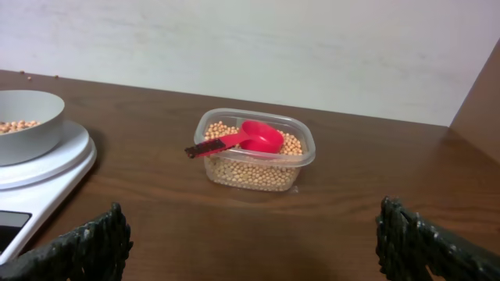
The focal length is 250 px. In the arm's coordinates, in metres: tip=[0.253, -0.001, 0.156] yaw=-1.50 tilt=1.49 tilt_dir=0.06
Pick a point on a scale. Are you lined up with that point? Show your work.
Scale: at (39, 180)
Going straight down, the gripper lands: below the picture
Error right in the picture ≈ -0.218 m
Error up in the picture ≈ 0.154 m
Picture right, in the arm's axes = (cos(yaw), sin(yaw)) = (cos(-1.50), sin(-1.50)) = (0.071, -0.997)
Picture up, in the arm's axes = (-sin(yaw), cos(yaw)) = (0.997, 0.071)
Move = error right × picture right + error up × picture up = -0.218 × (0.071, -0.997) + 0.154 × (0.997, 0.071) = (0.138, 0.228) m
New position = tip + move = (0.253, -0.001) + (0.138, 0.228) = (0.391, 0.227) m
Length of the move = √(0.138² + 0.228²) = 0.267 m
Lined up (within 0.02 m)? 0.267 ≥ 0.02, so no
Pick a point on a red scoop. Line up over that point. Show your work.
Red scoop: at (259, 137)
Going straight down, the gripper lands: below the picture
Error right in the picture ≈ 0.026 m
Error up in the picture ≈ 0.242 m
Picture right, in the arm's axes = (cos(yaw), sin(yaw)) = (cos(-1.50), sin(-1.50)) = (0.071, -0.997)
Picture up, in the arm's axes = (-sin(yaw), cos(yaw)) = (0.997, 0.071)
Move = error right × picture right + error up × picture up = 0.026 × (0.071, -0.997) + 0.242 × (0.997, 0.071) = (0.243, -0.009) m
New position = tip + move = (0.253, -0.001) + (0.243, -0.009) = (0.496, -0.010) m
Length of the move = √(0.243² + (-0.009)²) = 0.243 m
Lined up already (within 0.02 m)? 0.243 ≥ 0.02, so no
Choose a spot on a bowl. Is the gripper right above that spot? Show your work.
Bowl: at (28, 105)
Going straight down, the gripper lands: below the picture
Error right in the picture ≈ -0.282 m
Error up in the picture ≈ 0.243 m
Picture right, in the arm's axes = (cos(yaw), sin(yaw)) = (cos(-1.50), sin(-1.50)) = (0.071, -0.997)
Picture up, in the arm's axes = (-sin(yaw), cos(yaw)) = (0.997, 0.071)
Move = error right × picture right + error up × picture up = -0.282 × (0.071, -0.997) + 0.243 × (0.997, 0.071) = (0.222, 0.298) m
New position = tip + move = (0.253, -0.001) + (0.222, 0.298) = (0.475, 0.297) m
Length of the move = √(0.222² + 0.298²) = 0.372 m
Lined up (within 0.02 m)? 0.372 ≥ 0.02, so no
